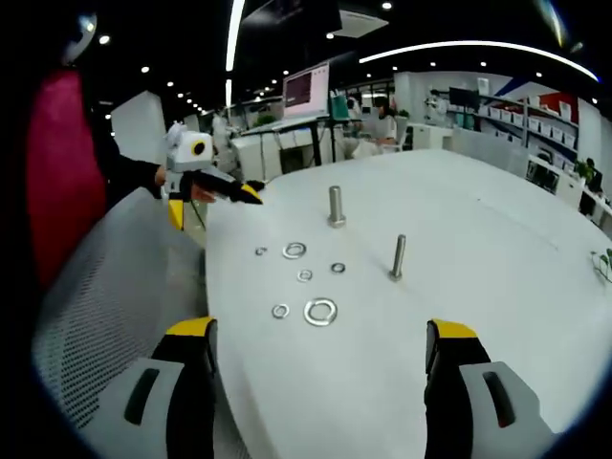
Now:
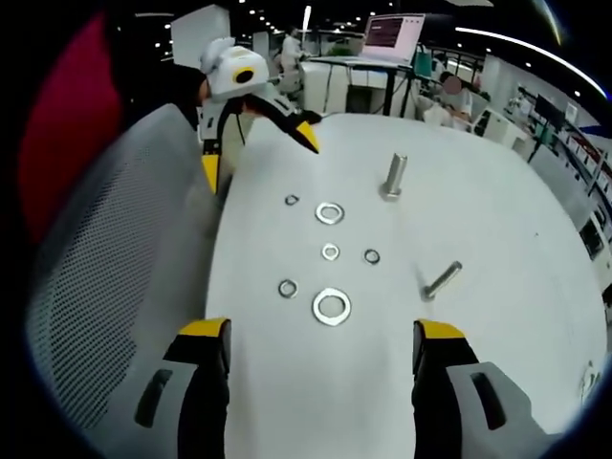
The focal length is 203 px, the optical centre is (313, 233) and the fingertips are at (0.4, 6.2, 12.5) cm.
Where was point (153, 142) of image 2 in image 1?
[136, 218]
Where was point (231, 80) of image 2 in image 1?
[190, 152]
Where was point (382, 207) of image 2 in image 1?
[334, 233]
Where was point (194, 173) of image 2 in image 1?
[172, 248]
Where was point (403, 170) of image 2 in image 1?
[340, 199]
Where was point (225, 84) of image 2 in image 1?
[185, 156]
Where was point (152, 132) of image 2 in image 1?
[133, 209]
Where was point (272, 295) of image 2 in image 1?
[268, 319]
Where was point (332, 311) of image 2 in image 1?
[322, 315]
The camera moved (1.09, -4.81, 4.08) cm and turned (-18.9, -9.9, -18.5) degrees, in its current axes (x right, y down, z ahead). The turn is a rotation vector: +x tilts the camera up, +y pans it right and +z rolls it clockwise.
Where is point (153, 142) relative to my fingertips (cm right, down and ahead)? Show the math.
Match in image 1: (136, 218)
Lens distortion: large, but it has little effect on this depth
Without the rotation = (136, 218) rotated by (18.9, 9.9, 18.5) degrees = (197, 102)
Shift in x = 197 - 153 = 44 px
Pixels from centre = 197 - 313 = -116 px
Depth = (focal length × move right - pixels from centre × move ahead) / shift = (203 × 1.09 - (-116) × 4.08) / 44 = (221.27 - (-473.28)) / 44 = 694.55 / 44 = 15.8 cm
Right of the camera ≈ -18.1 cm
Down from the camera ≈ -10.3 cm
Offset = (right, down, depth) - fingertips = (-18.1, -10.3, 15.8) - (0.4, 6.2, 12.5) = (-18.5, -16.5, 3.3) cm
Between the fingers? no
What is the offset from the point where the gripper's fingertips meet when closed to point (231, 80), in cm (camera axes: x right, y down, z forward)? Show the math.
Match in image 1: (190, 152)
Lens distortion: too large to triangulate
Estimated depth ≈ 17.0 cm
Right of the camera ≈ -9.4 cm
Down from the camera ≈ -17.6 cm
Offset = (right, down, depth) - fingertips = (-9.4, -17.6, 17.0) - (0.4, 6.2, 12.5) = (-9.8, -23.8, 4.5) cm
Between the fingers? no
